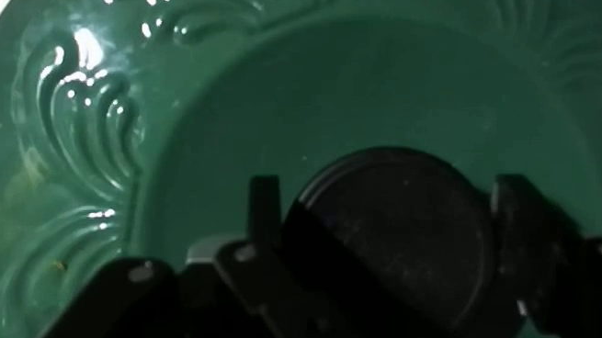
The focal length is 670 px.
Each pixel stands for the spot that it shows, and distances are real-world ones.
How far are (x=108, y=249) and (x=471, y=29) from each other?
0.361ft

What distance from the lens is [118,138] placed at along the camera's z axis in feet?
0.573

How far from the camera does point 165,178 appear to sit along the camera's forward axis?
174 millimetres

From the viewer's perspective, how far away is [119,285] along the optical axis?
11.2cm

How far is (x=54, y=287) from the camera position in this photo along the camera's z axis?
17.7 cm

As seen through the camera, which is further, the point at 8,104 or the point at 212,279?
the point at 8,104

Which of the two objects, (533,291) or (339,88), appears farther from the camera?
(339,88)

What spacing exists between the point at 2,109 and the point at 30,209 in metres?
0.029

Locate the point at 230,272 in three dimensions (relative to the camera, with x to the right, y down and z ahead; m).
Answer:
(-0.013, 0.018, 0.119)

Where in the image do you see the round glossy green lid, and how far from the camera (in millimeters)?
(365, 85), 176 millimeters

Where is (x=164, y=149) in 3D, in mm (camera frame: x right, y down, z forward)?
(-35, -5, 174)

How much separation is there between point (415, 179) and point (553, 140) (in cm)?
4.4

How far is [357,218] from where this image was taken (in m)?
0.162

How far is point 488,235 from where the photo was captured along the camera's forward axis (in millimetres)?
162

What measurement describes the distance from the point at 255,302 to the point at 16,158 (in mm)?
103

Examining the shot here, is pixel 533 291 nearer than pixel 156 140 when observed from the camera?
Yes

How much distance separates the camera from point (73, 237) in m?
0.176

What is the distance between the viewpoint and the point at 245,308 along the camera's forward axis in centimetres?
10.6
